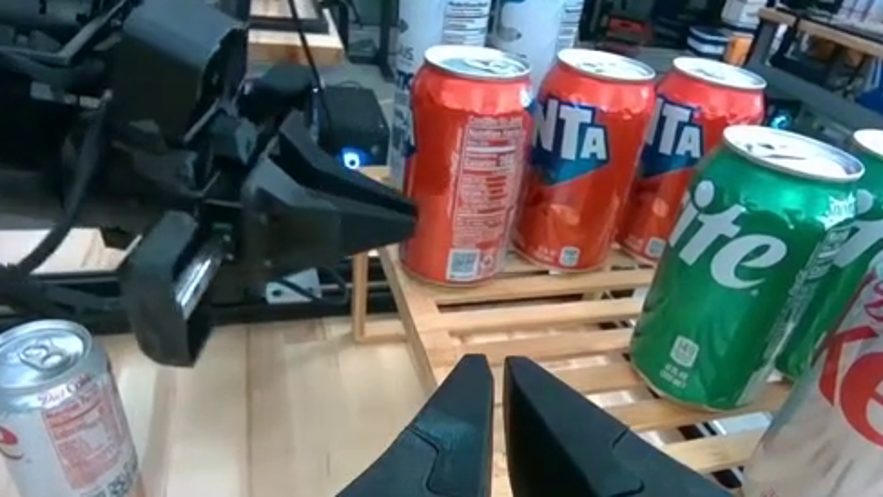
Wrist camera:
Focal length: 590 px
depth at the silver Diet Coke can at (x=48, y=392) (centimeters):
30.9
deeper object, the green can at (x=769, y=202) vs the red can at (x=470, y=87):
red can
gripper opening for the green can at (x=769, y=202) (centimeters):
5.9
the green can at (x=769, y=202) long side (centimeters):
12.5
